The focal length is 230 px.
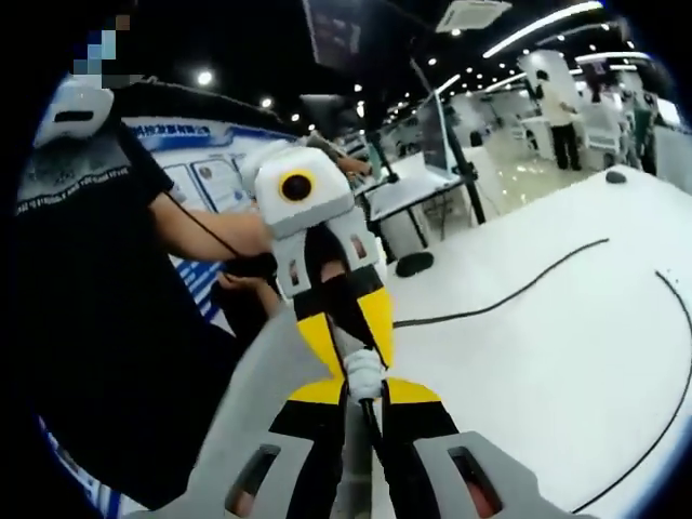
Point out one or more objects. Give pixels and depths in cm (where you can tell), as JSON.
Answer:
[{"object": "thin dark cable", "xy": [372, 421]}, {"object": "gland", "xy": [366, 377], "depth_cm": 11.2}]

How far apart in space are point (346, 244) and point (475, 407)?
24.6 centimetres

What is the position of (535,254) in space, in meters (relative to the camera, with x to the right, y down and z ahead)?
(0.370, -0.031, 0.366)

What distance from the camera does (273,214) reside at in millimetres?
154

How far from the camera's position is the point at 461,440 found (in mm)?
48

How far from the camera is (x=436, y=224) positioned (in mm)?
2344

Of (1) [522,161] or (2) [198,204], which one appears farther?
(1) [522,161]

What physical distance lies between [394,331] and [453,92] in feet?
19.847

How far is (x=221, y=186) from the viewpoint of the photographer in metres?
1.725

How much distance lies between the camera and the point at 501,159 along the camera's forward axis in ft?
11.725

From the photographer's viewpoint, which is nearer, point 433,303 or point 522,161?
point 433,303

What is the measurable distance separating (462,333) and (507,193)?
9.952ft

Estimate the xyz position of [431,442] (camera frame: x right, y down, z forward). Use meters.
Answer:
(0.022, 0.050, 0.050)

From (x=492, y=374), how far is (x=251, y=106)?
3538mm

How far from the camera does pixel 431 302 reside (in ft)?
1.395

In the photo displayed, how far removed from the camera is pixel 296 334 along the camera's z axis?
331 mm

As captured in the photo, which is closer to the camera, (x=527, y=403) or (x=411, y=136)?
(x=527, y=403)

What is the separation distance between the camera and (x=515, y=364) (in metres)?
0.231
